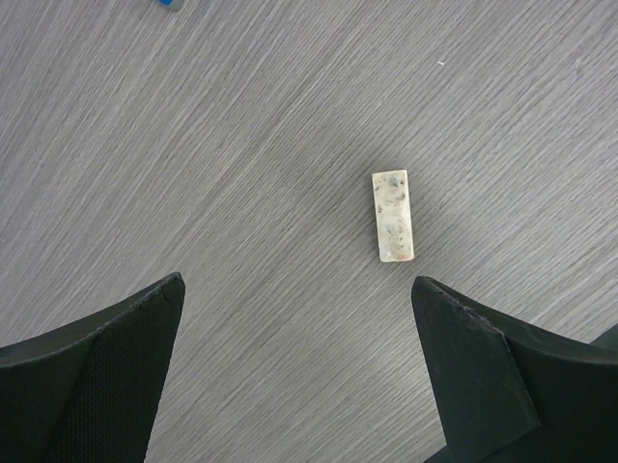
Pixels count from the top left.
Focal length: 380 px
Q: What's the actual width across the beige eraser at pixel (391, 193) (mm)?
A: 19 mm
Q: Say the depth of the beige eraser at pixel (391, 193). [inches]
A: 8.7 in
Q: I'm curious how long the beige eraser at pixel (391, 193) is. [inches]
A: 2.1 in
